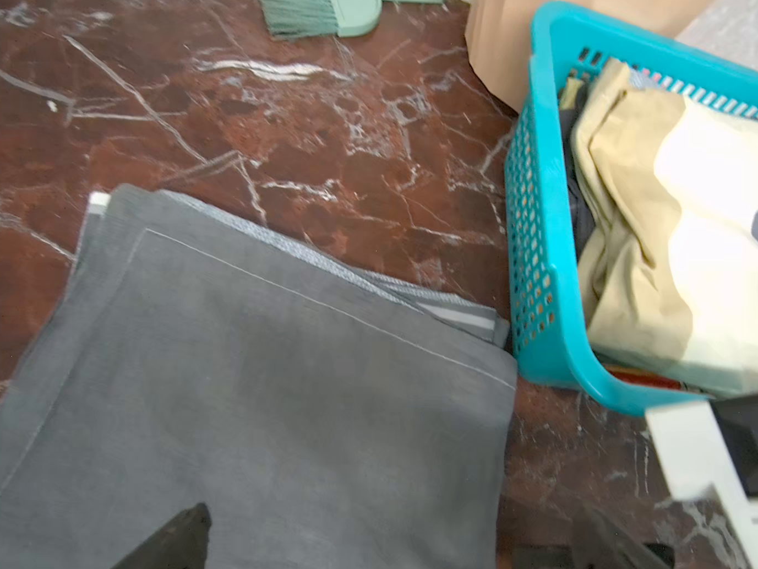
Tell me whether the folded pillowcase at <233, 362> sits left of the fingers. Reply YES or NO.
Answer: YES
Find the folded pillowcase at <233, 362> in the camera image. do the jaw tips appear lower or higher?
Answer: In the camera image, the jaw tips appear lower than the folded pillowcase at <233, 362>.
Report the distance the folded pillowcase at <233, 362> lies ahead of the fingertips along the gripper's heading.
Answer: 13.1 centimeters along the approach axis.
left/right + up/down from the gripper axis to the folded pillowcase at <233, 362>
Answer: The gripper should go 9.5 centimeters to the left and 4.0 centimeters down.
